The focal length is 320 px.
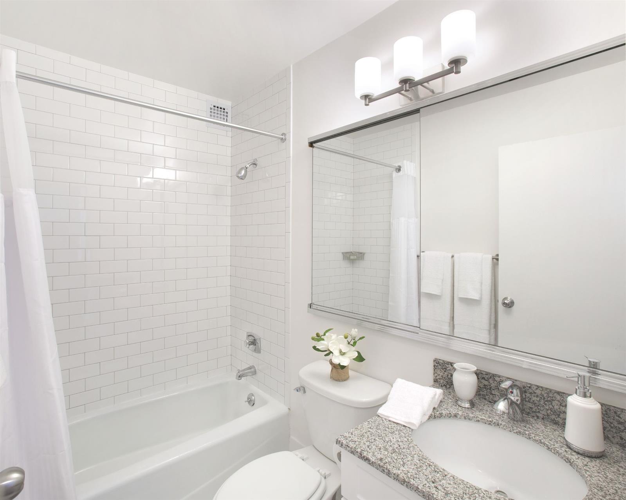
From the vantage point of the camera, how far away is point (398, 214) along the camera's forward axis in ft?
4.93

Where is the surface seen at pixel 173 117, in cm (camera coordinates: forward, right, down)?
(237, -101, -97)

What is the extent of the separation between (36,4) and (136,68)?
2.03 ft

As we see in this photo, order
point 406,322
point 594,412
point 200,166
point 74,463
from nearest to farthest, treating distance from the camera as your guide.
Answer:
point 594,412 < point 406,322 < point 74,463 < point 200,166

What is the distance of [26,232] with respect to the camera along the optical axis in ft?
3.34

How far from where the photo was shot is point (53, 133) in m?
1.94

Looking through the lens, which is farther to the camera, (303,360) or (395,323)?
(303,360)

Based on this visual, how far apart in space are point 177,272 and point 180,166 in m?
0.79

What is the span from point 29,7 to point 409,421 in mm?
2485

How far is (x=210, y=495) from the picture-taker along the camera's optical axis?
1.69 meters

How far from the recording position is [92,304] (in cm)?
208

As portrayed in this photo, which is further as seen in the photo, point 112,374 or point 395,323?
point 112,374

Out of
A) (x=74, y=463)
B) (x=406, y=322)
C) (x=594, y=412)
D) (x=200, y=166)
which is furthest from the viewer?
(x=200, y=166)

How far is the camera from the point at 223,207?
264cm

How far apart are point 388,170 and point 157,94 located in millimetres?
1828

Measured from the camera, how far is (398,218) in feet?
4.93

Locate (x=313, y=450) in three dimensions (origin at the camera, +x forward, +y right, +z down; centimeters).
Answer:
(171, 0, 106)

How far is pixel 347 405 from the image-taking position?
143 cm

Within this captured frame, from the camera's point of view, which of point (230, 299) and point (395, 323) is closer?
point (395, 323)

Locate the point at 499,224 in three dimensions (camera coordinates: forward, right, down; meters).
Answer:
(1.18, 0.68, -0.09)

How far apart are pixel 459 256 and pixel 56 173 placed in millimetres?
2268

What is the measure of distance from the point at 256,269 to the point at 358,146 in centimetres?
117

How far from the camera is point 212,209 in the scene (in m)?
2.58
